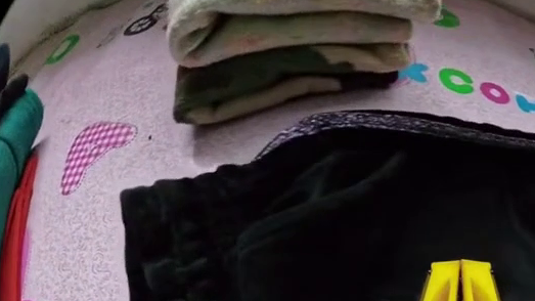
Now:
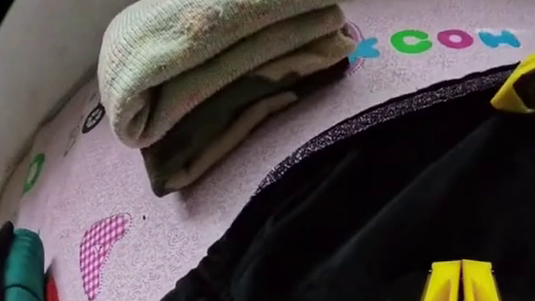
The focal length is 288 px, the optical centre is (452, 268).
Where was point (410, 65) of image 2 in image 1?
[450, 100]
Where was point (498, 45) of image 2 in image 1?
[530, 111]
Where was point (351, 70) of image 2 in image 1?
[396, 84]
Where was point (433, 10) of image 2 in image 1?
[482, 61]
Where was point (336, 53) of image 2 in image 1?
[391, 63]
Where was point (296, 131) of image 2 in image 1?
hidden
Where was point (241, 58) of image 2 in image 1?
[311, 29]
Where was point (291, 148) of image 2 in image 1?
hidden
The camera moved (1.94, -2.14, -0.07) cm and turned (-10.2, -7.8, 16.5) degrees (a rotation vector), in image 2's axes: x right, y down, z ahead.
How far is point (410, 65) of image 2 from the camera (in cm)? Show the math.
In image 1: (450, 100)
Lens distortion: too large to triangulate
Estimated depth ≈ 27.8 cm
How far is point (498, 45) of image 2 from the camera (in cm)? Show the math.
In image 1: (530, 111)
Lens distortion: too large to triangulate
Estimated depth ≈ 30.9 cm
